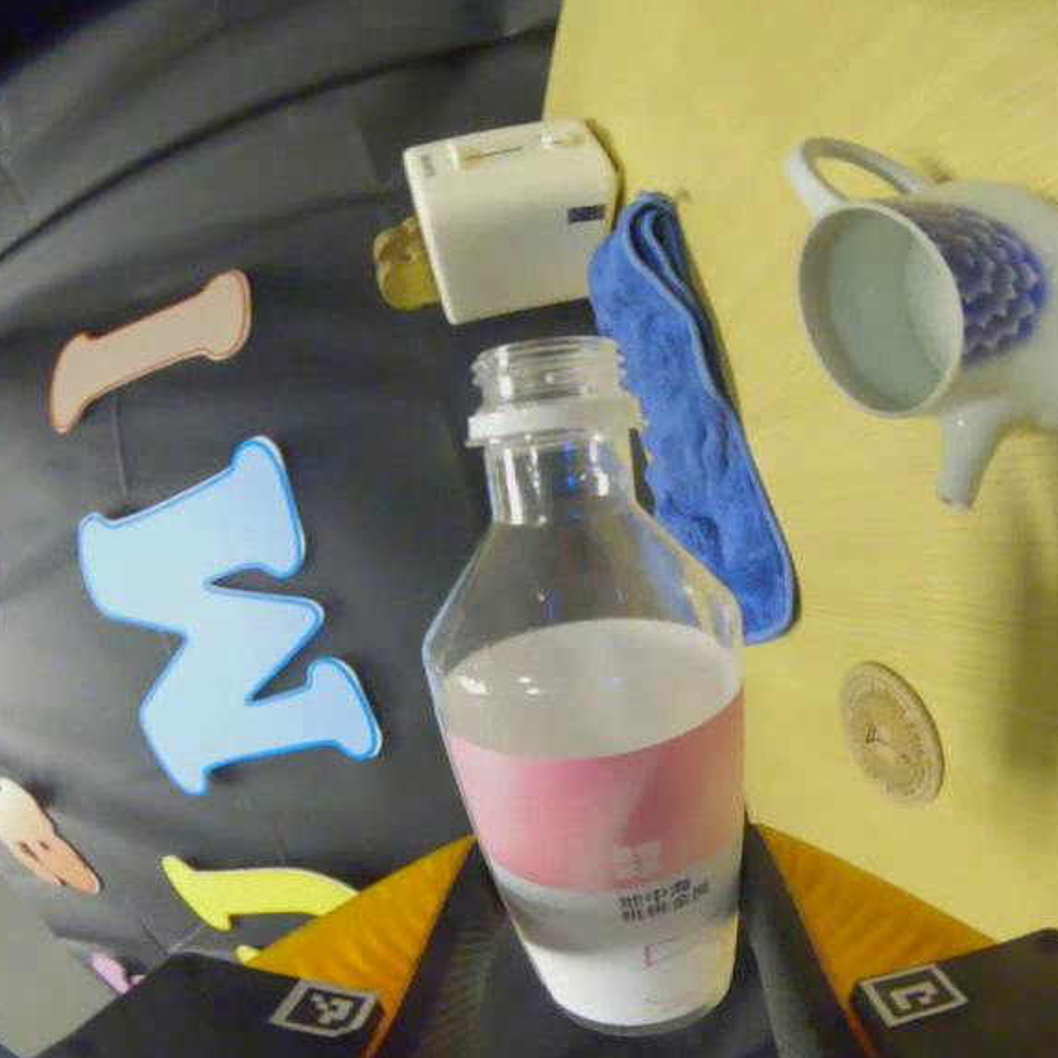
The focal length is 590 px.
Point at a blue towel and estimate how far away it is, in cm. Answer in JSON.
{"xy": [643, 290], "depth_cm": 34.9}
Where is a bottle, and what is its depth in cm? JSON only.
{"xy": [586, 641], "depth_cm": 9.5}
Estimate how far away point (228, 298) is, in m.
0.511
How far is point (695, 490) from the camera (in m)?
0.425
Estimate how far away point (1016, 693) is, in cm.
20.7
